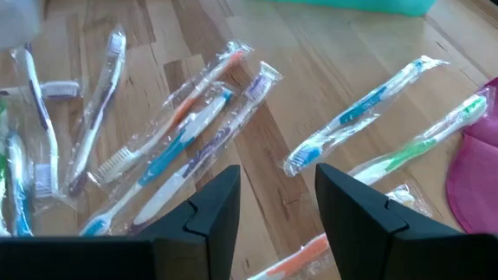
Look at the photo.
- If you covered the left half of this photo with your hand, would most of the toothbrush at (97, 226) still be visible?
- No.
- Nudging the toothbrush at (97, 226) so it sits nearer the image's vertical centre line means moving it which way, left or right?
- Right.
